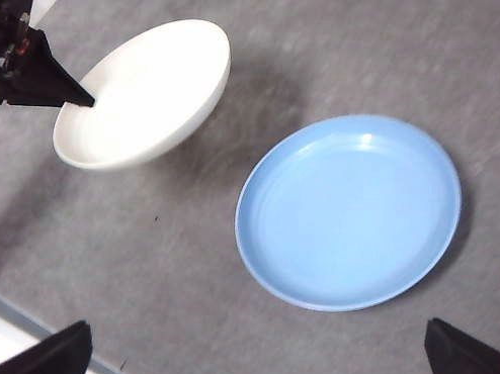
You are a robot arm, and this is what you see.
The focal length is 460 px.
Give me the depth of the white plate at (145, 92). 479 millimeters
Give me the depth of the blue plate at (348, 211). 423 millimeters
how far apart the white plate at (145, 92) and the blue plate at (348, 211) 245 millimeters
